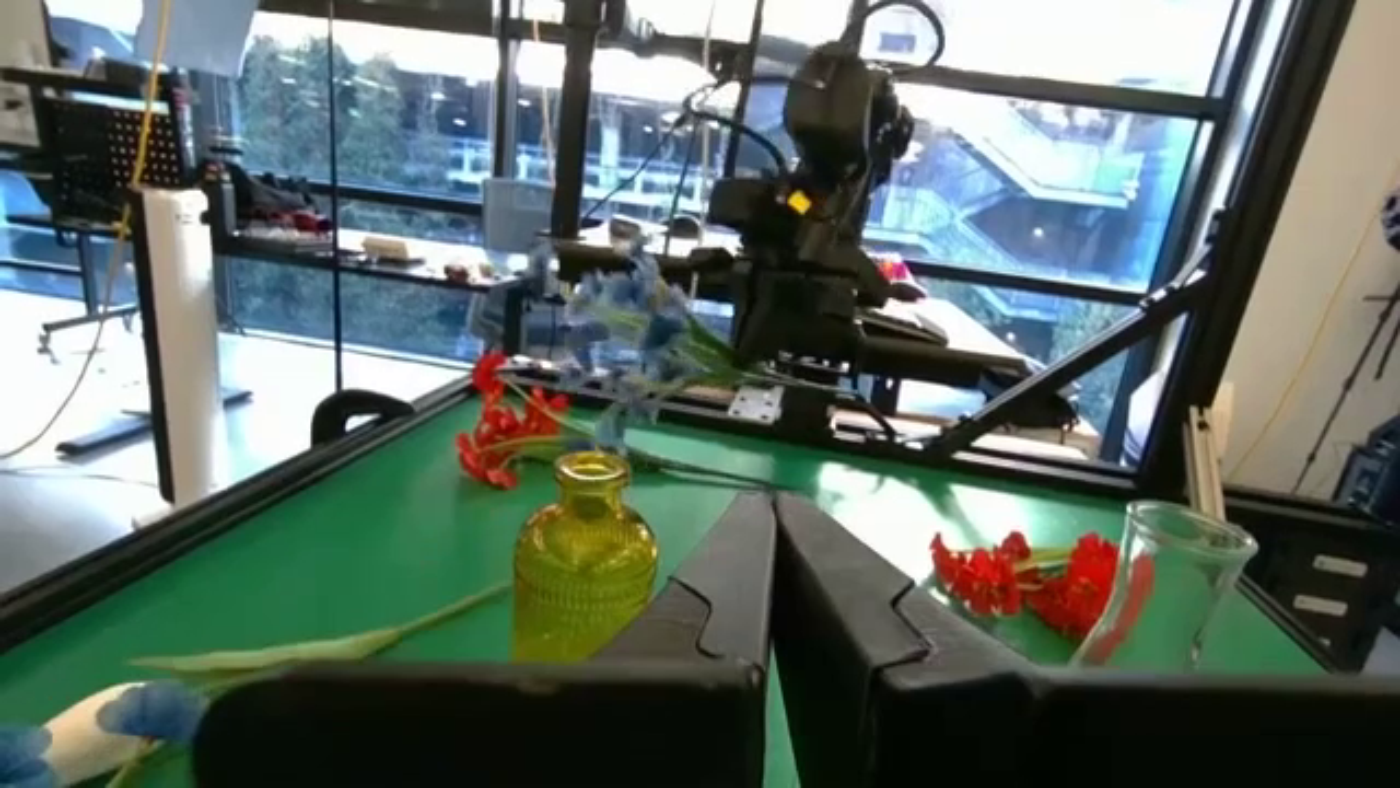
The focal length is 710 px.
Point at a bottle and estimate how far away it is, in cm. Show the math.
Position in the image: (585, 546)
Edge pixels: (515, 555), (655, 559)
Span in the image = sqrt((655 - 515)^2 + (559 - 555)^2) = 140 px
Actual span ≈ 6.3 cm
Depth = focal length * actual span / span in the image = 710 * 6.3 / 140 = 31.9 cm
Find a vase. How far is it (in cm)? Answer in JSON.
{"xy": [1184, 550], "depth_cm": 28.8}
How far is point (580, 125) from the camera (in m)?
1.166
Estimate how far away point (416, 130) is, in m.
3.435
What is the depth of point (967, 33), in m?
3.285
